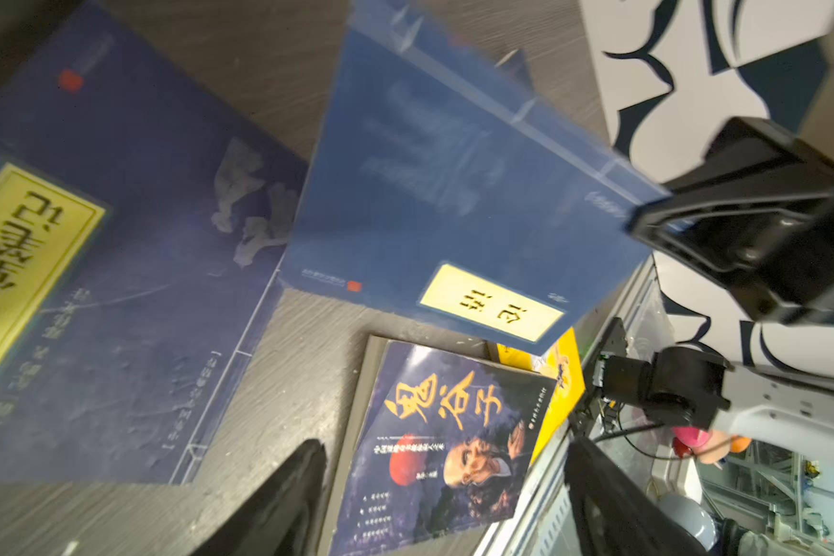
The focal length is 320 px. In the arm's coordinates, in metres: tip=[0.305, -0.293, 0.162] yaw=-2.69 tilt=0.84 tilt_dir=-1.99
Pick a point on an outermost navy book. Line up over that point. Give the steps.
Outermost navy book: at (137, 192)
Going straight down, the gripper lands at: (287, 365)
Offset right in the picture ≈ -0.073 m
Offset up in the picture ≈ 0.091 m
Picture right, in the arm's axes = (cos(yaw), sin(yaw)) = (cos(-2.69), sin(-2.69)) = (-0.900, -0.436)
Picture up, in the arm's axes = (-sin(yaw), cos(yaw)) = (0.436, -0.900)
Move = offset right × picture right + offset up × picture up = -0.073 × (-0.900, -0.436) + 0.091 × (0.436, -0.900) = (0.105, -0.050) m
Goal = tip + move = (0.305, -0.293) + (0.105, -0.050) = (0.410, -0.343) m
Length of the move = √(0.105² + (-0.050)²) = 0.116 m
Already lined up (within 0.02 m)? 0.116 ≥ 0.02, so no
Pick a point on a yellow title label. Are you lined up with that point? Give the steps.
Yellow title label: at (459, 294)
Going straight down, the gripper lands at: (287, 365)
Offset right in the picture ≈ 0.072 m
Offset up in the picture ≈ 0.043 m
Picture right, in the arm's axes = (cos(yaw), sin(yaw)) = (cos(-2.69), sin(-2.69)) = (-0.900, -0.436)
Picture up, in the arm's axes = (-sin(yaw), cos(yaw)) = (0.436, -0.900)
Move = offset right × picture right + offset up × picture up = 0.072 × (-0.900, -0.436) + 0.043 × (0.436, -0.900) = (-0.046, -0.070) m
Goal = tip + move = (0.305, -0.293) + (-0.046, -0.070) = (0.259, -0.363) m
Length of the move = √((-0.046)² + (-0.070)²) = 0.084 m
Lined up (within 0.02 m)? 0.084 ≥ 0.02, so no
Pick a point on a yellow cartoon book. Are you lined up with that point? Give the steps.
Yellow cartoon book: at (558, 364)
Going straight down, the gripper lands at: (287, 365)
Offset right in the picture ≈ 0.308 m
Offset up in the picture ≈ -0.043 m
Picture right, in the arm's axes = (cos(yaw), sin(yaw)) = (cos(-2.69), sin(-2.69)) = (-0.900, -0.436)
Picture up, in the arm's axes = (-sin(yaw), cos(yaw)) = (0.436, -0.900)
Move = offset right × picture right + offset up × picture up = 0.308 × (-0.900, -0.436) + (-0.043) × (0.436, -0.900) = (-0.296, -0.096) m
Goal = tip + move = (0.305, -0.293) + (-0.296, -0.096) = (0.009, -0.389) m
Length of the move = √((-0.296)² + (-0.096)²) = 0.311 m
Lined up (within 0.02 m)? 0.311 ≥ 0.02, so no
